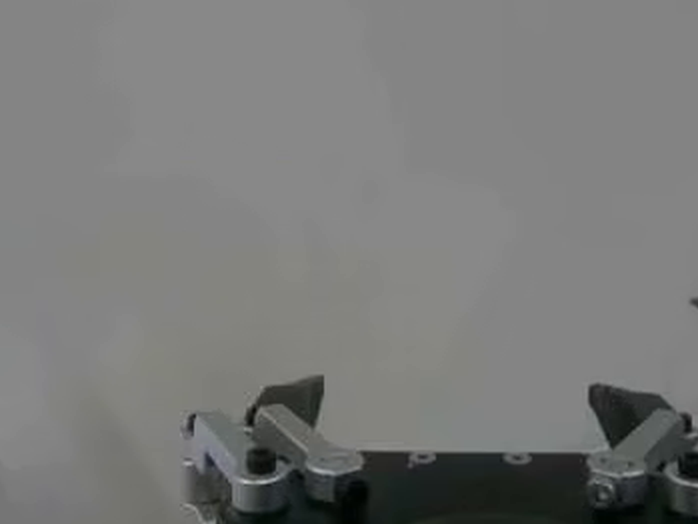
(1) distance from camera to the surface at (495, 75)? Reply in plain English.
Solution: The camera is 23.8 in from the surface at (495, 75).
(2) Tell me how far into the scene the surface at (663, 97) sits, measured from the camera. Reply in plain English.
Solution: I'd say 23.4 in.
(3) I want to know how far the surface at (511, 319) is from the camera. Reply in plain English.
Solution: I'd say 25.5 in.
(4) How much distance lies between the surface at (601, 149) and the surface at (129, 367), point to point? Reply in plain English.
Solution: 19.9 in
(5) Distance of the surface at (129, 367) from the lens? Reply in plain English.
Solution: I'd estimate 26.6 in.
